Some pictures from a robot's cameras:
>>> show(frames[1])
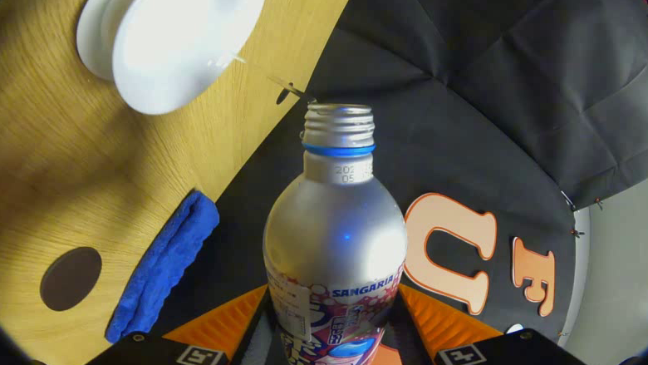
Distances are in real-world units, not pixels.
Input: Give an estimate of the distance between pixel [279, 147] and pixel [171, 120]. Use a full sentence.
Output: The actual distance between pixel [279, 147] and pixel [171, 120] is close to 319 mm.
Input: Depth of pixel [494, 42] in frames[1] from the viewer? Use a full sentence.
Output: The distance from the camera to pixel [494, 42] in frames[1] is 553 mm.
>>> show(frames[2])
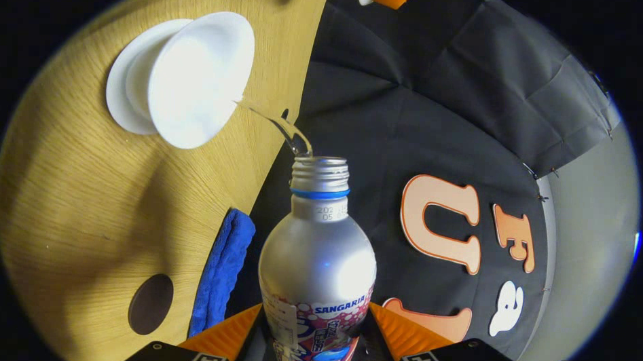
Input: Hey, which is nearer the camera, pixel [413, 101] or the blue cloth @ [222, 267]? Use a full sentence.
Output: Between the blue cloth @ [222, 267] and pixel [413, 101], the nearer to the camera turns out to be the blue cloth @ [222, 267].
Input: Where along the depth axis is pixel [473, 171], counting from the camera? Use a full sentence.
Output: Pixel [473, 171] appears at a camera distance of 554 mm.
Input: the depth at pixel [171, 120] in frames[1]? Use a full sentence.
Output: In camera coordinates, pixel [171, 120] in frames[1] has a depth of 224 mm.
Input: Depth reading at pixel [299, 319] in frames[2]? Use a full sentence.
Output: The z-distance from the camera to pixel [299, 319] in frames[2] is 77 mm.
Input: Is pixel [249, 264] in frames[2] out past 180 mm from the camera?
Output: Yep.
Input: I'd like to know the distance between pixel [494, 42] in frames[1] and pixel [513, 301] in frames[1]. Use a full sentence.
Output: As the crow flies, pixel [494, 42] in frames[1] to pixel [513, 301] in frames[1] is 809 mm.
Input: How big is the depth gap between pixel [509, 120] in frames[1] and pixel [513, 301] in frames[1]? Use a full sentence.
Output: The depth offset of pixel [509, 120] in frames[1] relative to pixel [513, 301] in frames[1] is 152 mm.
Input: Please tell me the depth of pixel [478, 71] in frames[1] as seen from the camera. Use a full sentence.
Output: The camera's distance to pixel [478, 71] in frames[1] comes out to 619 mm.
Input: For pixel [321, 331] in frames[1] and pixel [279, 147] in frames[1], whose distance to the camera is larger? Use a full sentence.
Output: As for pixel [321, 331] in frames[1] and pixel [279, 147] in frames[1], the farther away is pixel [279, 147] in frames[1].
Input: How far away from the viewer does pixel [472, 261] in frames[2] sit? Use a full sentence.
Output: Pixel [472, 261] in frames[2] sits 413 mm from the camera.
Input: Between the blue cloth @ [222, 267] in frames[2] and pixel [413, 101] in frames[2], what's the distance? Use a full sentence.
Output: The blue cloth @ [222, 267] in frames[2] and pixel [413, 101] in frames[2] are 718 mm apart.
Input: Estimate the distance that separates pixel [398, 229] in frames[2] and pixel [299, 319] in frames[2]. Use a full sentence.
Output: The segment joining pixel [398, 229] in frames[2] and pixel [299, 319] in frames[2] has a length of 405 mm.
